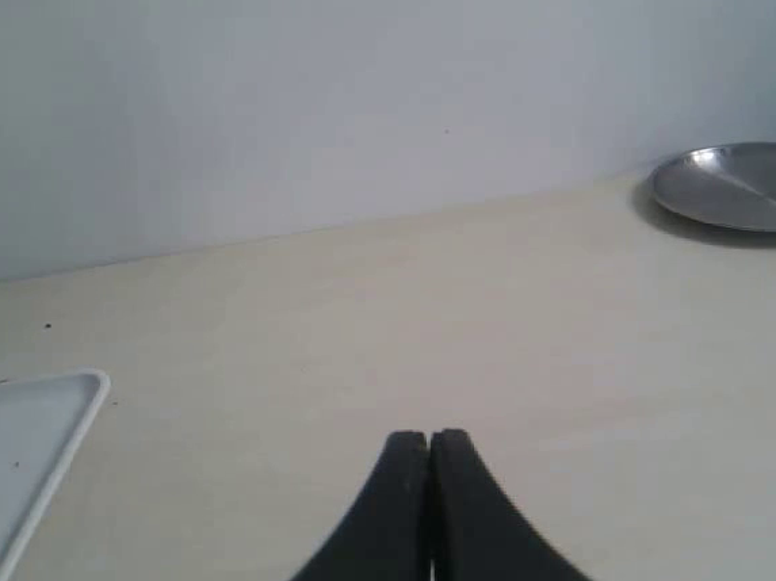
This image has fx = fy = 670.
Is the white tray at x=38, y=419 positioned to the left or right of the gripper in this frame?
I'd say left.
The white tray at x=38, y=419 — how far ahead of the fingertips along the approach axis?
29.8 centimetres.
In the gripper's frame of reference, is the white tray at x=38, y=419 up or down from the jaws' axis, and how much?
Move the gripper 16.3 centimetres down.
